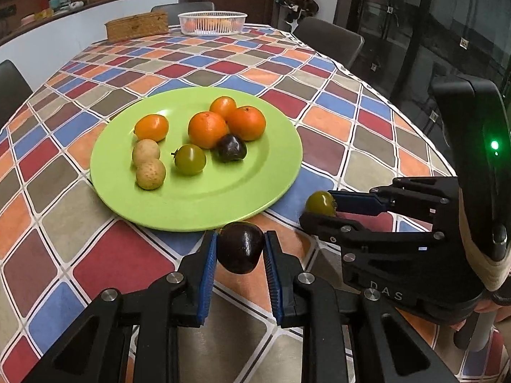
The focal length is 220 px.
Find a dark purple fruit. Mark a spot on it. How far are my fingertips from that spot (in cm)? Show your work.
Where the fingertips would meet: pixel (239, 238), depth ≈ 13.1 cm
Dark purple fruit: pixel (241, 240), depth ≈ 10.9 cm
Ahead = object depth - fingertip depth = 10.9 - 13.1 = -2.2 cm
Right of the fingertips ≈ 0.1 cm
Down from the fingertips ≈ -0.5 cm
Total distance = √(ahead² + right² + down²) = √((-2.2)² + 0.1² + (-0.5)²) = 2.3 cm
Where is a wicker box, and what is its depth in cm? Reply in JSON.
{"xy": [143, 25], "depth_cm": 63.0}
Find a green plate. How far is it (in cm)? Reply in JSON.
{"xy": [225, 193], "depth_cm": 17.8}
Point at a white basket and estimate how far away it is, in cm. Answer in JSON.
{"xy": [195, 23], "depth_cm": 61.3}
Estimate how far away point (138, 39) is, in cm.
64.0
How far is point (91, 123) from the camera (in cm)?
25.6
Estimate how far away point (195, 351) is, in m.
0.11
